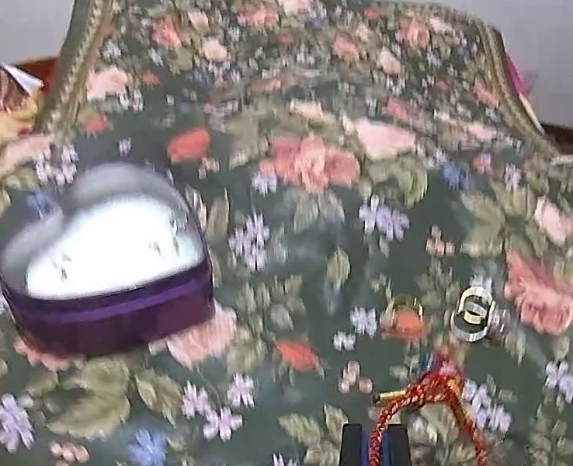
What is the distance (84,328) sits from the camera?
18.6 centimetres

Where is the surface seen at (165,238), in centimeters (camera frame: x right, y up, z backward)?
(-5.7, -0.1, -22.2)

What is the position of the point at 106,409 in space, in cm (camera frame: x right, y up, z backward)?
(-7.5, -6.6, -17.3)

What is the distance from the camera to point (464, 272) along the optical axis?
0.254 metres

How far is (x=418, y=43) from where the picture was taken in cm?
73.0

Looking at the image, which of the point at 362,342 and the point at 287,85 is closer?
the point at 362,342

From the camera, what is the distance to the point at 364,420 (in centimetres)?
18.0

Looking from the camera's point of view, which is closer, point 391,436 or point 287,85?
point 391,436

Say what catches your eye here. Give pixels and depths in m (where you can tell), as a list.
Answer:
- purple heart-shaped box (109, 274): 0.203 m
- red-and-gold braided cord bracelet (432, 398)

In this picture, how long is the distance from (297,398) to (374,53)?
604mm

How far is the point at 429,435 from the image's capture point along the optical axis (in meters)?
0.177

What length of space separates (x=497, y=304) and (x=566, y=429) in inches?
3.15

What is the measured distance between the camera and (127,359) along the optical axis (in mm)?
195

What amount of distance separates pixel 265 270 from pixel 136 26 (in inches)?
19.35

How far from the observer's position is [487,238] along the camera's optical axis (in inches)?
10.55

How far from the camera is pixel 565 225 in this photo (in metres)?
0.284

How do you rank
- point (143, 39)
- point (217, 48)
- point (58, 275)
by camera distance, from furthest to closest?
point (217, 48) → point (143, 39) → point (58, 275)

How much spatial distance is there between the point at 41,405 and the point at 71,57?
0.519 m
